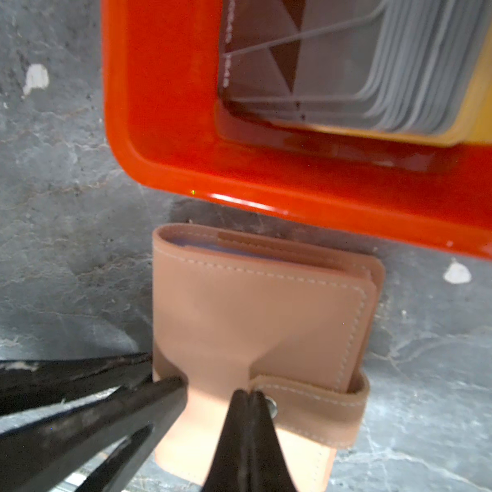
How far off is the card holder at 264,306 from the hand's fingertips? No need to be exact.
About 3 cm
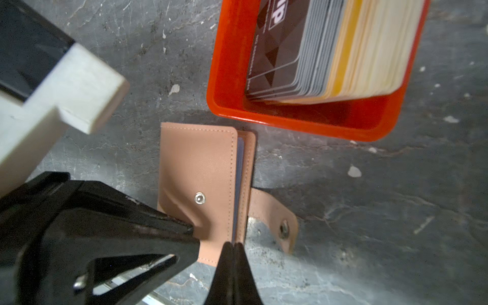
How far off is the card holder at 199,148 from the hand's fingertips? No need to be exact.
About 7 cm
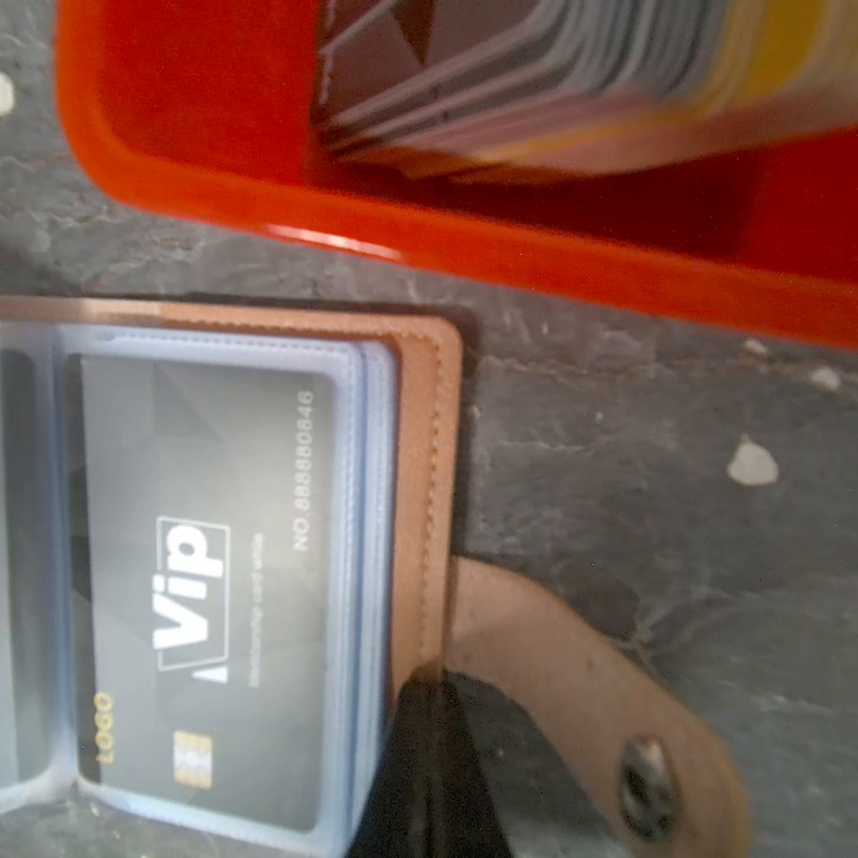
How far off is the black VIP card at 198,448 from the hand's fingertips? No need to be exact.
About 6 cm
